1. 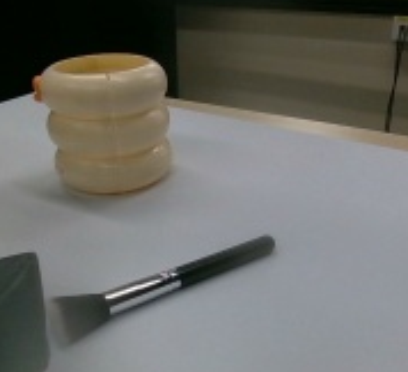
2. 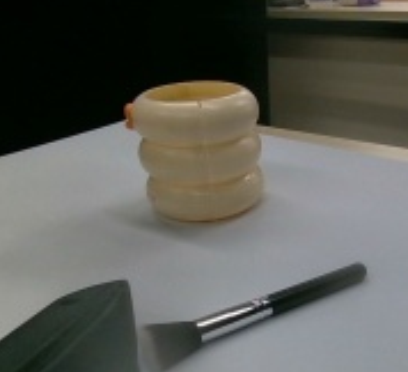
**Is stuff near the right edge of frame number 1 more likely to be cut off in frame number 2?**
Yes.

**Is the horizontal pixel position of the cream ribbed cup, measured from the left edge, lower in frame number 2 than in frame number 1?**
No.

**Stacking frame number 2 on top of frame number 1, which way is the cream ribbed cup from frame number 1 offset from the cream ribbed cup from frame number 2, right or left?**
Left.

